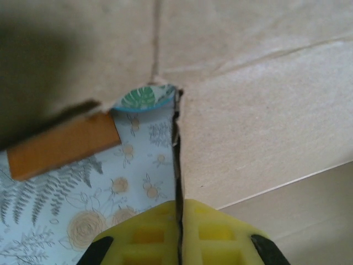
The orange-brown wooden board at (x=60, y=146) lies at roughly 24.3cm from the camera.
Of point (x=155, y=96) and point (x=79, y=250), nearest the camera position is point (x=79, y=250).
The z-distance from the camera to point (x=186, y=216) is 7.5cm.
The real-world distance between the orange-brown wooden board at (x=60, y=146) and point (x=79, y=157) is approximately 2.3cm.
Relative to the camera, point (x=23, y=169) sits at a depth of 23.1cm.
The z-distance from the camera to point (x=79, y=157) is 24.9cm.
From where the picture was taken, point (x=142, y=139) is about 27.4cm away.
